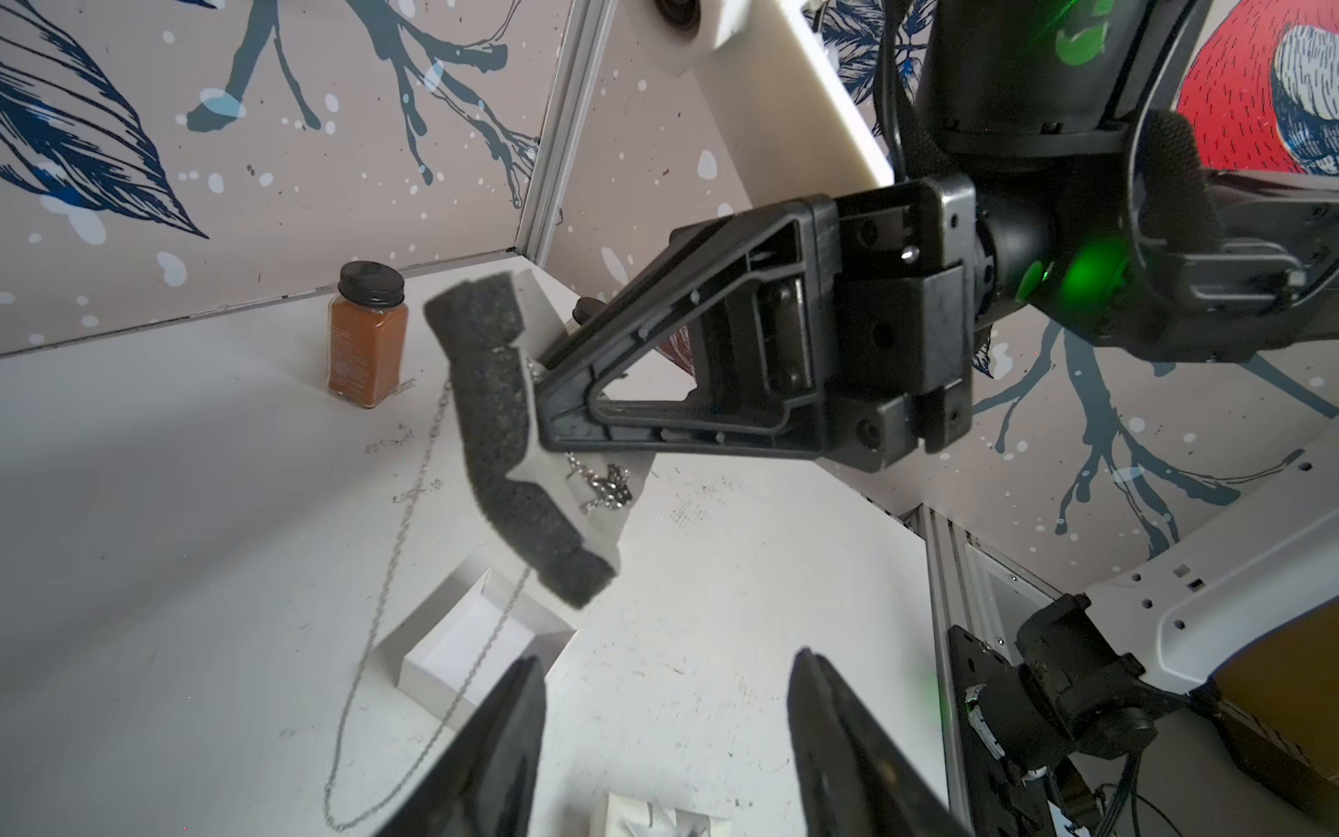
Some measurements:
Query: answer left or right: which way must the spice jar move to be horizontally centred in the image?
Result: right
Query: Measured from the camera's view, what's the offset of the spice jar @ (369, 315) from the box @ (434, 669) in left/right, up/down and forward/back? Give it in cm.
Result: left by 8.4 cm; up by 21.2 cm; forward by 7.2 cm
